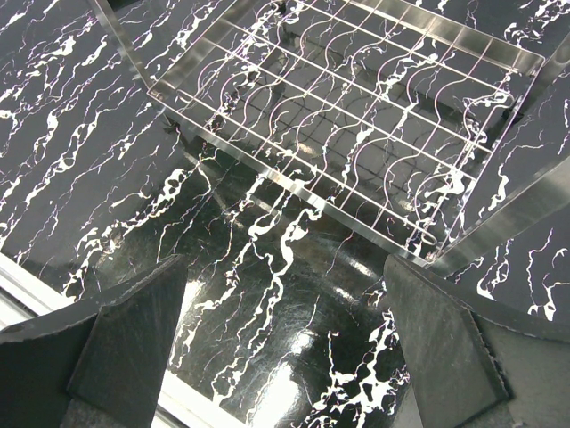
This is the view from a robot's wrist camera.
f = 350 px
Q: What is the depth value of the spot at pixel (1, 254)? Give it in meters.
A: 0.428 m.
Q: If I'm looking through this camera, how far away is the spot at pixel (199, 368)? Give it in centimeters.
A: 36.7 cm.
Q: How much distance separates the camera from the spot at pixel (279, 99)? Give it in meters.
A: 0.482 m.
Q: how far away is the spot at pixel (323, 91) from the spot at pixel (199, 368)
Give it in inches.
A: 15.0 in.
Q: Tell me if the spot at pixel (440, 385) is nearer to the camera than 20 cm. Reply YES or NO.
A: YES.
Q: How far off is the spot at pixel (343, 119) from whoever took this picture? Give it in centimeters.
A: 46.3 cm.
